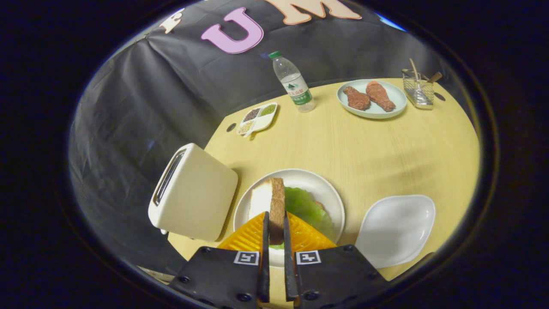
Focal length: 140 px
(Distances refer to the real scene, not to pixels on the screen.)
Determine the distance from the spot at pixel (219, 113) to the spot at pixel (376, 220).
Close to 0.937 m.
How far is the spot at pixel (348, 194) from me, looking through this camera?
It's roughly 0.209 m from the lens.
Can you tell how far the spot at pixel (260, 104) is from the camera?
Estimated at 0.603 m.
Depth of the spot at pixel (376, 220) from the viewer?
That's 0.151 m.
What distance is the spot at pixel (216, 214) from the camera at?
Its depth is about 0.259 m.
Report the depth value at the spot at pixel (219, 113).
Close to 0.797 m.
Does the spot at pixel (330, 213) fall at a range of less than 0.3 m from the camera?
yep
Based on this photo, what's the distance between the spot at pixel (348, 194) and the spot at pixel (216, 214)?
Around 0.263 m.
